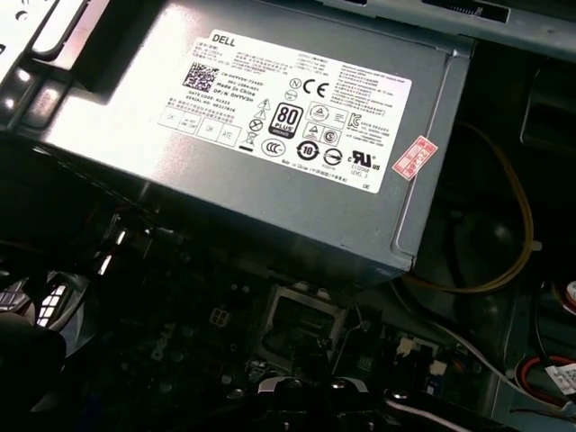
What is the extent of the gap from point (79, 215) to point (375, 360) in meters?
0.19

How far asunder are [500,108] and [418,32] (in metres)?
0.07

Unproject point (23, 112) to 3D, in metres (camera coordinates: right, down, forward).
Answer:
(-0.091, -0.038, 0.122)

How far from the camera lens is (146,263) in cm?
22.7

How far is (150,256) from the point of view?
0.23m

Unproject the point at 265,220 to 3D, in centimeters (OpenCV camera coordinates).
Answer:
(-0.6, 0.0, 11.0)

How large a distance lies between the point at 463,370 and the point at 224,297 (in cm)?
16.1

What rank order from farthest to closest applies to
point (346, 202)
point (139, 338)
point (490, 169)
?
point (139, 338) → point (490, 169) → point (346, 202)

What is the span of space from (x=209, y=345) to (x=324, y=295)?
87 millimetres

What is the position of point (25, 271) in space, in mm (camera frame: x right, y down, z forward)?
(-95, 18, 128)

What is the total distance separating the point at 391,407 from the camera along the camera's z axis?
0.289 ft

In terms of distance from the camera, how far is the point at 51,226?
0.525 ft

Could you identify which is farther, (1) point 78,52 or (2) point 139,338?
(2) point 139,338

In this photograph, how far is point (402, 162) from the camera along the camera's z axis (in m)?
0.11

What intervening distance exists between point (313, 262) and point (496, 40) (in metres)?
0.10

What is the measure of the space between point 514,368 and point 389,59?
0.19 meters

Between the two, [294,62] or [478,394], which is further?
[478,394]

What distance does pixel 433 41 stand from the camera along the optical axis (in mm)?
121

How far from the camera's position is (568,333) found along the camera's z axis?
228 mm

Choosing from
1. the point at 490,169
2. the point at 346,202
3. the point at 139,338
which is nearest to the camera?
the point at 346,202

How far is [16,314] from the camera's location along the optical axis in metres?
0.14

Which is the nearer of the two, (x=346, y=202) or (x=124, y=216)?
(x=346, y=202)

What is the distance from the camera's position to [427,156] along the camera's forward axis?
0.366 feet
